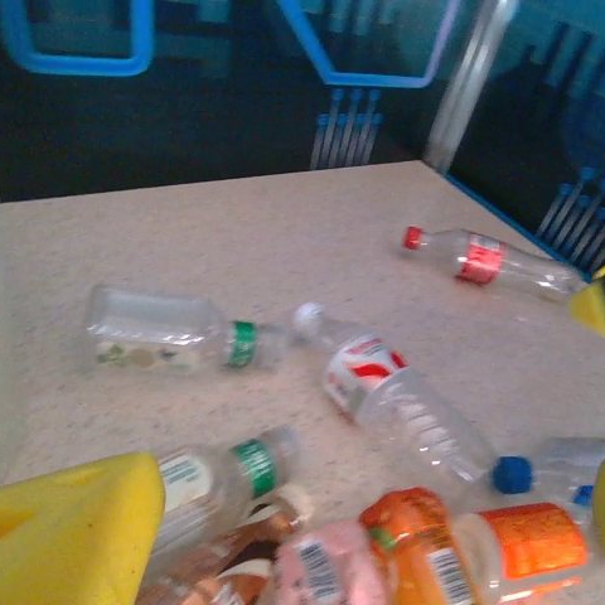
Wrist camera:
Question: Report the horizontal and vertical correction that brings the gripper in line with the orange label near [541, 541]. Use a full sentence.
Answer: The sideways and vertical offset from the gripper's axis to the orange label near [541, 541] is 11.4 centimeters to the right and 22.4 centimeters down.

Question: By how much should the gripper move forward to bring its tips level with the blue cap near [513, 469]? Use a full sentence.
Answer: Along the tool axis, the blue cap near [513, 469] sits beyond the tool tip by 23.1 centimeters.

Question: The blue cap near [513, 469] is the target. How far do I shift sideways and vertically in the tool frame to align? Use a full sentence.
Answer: It's 11.4 centimeters to the right and 23.4 centimeters down in the gripper's frame.

